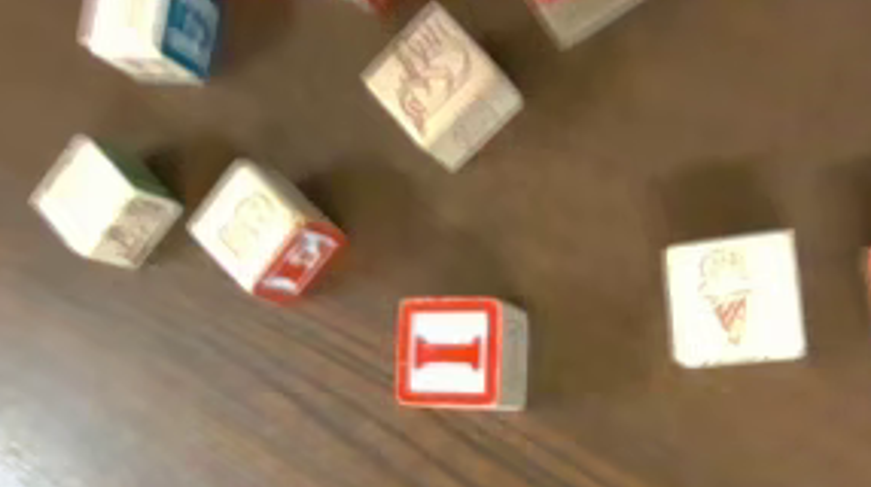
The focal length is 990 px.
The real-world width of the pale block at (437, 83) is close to 40 mm.
